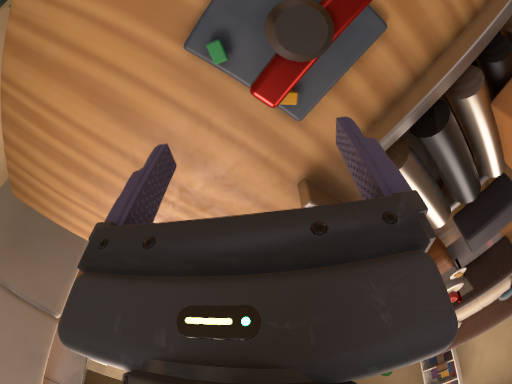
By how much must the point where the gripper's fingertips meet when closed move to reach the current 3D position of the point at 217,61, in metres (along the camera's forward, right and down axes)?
(0.042, -0.032, -0.087)

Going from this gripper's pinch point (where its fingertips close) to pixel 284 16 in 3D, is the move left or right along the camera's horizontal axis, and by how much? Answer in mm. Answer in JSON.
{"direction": "right", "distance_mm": 22}

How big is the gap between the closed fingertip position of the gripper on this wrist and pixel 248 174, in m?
0.162

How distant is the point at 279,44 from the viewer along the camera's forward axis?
0.439ft

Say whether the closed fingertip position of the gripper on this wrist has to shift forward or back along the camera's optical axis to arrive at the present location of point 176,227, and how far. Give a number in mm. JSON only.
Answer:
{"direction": "back", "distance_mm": 80}

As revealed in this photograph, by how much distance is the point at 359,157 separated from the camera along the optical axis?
0.104 meters

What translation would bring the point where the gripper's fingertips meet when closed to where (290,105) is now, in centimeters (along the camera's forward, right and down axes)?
(8.3, 3.9, -5.8)

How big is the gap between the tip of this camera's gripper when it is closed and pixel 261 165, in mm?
152

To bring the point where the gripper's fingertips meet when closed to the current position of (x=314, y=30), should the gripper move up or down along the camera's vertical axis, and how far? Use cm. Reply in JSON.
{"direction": "up", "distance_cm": 7.3}

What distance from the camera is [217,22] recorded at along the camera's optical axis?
0.175 m

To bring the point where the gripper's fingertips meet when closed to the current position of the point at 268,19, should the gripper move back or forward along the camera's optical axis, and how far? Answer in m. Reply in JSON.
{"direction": "back", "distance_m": 0.024}

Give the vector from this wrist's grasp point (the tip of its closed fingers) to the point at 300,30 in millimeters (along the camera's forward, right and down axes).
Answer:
(-23, 32, -72)

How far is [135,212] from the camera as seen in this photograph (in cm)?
10.6

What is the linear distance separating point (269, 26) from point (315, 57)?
0.039 metres

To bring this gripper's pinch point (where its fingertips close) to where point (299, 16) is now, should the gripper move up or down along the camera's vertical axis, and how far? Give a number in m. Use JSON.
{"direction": "up", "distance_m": 0.080}

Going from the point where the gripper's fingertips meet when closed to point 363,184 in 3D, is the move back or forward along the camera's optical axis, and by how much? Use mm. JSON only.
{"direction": "back", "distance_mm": 45}

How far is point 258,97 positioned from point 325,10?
0.280ft

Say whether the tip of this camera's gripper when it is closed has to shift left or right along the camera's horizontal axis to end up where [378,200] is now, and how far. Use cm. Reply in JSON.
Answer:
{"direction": "right", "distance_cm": 4.0}

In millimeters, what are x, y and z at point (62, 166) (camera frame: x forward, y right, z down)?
(298, -323, -43)

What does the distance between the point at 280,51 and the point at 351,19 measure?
2.45 inches
